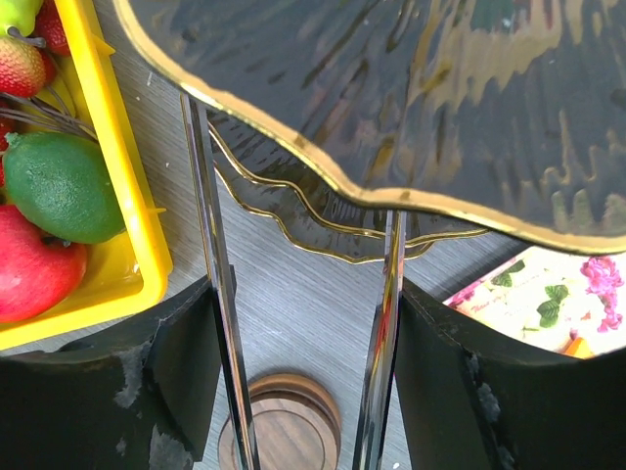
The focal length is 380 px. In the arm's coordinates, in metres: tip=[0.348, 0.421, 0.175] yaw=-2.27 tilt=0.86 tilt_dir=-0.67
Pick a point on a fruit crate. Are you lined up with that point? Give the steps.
Fruit crate: at (124, 281)
Going straight down, the gripper lands at: (317, 255)
Gap right in the picture ≈ -0.150 m
Gap up in the picture ≈ -0.020 m
Picture right, in the arm's axes = (cos(yaw), sin(yaw)) = (cos(-2.27), sin(-2.27)) = (-0.644, -0.765)
Picture up, in the arm's axes = (-sin(yaw), cos(yaw)) = (0.765, -0.644)
Move = gap right * picture right + gap up * picture up = -0.150 * (-0.644, -0.765) + (-0.020) * (0.765, -0.644) = (0.081, 0.128) m
New position = tip + move = (0.348, 0.421) + (0.081, 0.128) = (0.429, 0.549) m
Distance to move = sqrt(0.081^2 + 0.128^2) = 0.151 m
Lined up (within 0.02 m)? 0.151 >= 0.02, so no
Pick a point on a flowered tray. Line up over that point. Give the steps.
Flowered tray: at (551, 299)
Going straight down, the gripper lands at: (317, 255)
Gap right in the picture ≈ 0.182 m
Gap up in the picture ≈ -0.032 m
Picture right, in the arm's axes = (cos(yaw), sin(yaw)) = (cos(-2.27), sin(-2.27)) = (-0.644, -0.765)
Picture up, in the arm's axes = (-sin(yaw), cos(yaw)) = (0.765, -0.644)
Move = gap right * picture right + gap up * picture up = 0.182 * (-0.644, -0.765) + (-0.032) * (0.765, -0.644) = (-0.142, -0.119) m
New position = tip + move = (0.348, 0.421) + (-0.142, -0.119) = (0.206, 0.302) m
Distance to move = sqrt((-0.142)^2 + (-0.119)^2) = 0.185 m
Lined up already (within 0.02 m)? 0.185 >= 0.02, so no
